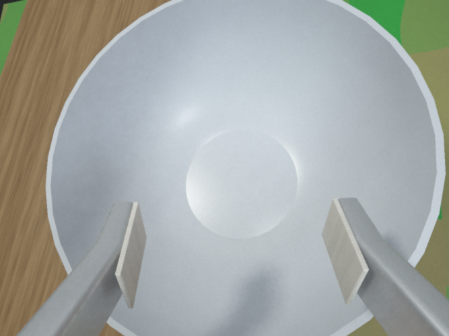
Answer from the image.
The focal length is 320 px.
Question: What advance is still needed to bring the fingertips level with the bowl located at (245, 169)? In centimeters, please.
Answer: 9 centimeters.

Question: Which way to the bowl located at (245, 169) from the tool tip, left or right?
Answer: Right.

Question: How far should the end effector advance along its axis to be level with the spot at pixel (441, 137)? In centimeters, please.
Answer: 3 centimeters.

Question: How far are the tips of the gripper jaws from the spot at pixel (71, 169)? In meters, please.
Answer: 0.11 meters.

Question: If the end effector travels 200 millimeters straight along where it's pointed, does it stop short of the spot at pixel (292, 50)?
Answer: No.

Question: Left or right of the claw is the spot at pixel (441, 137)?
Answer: Right.

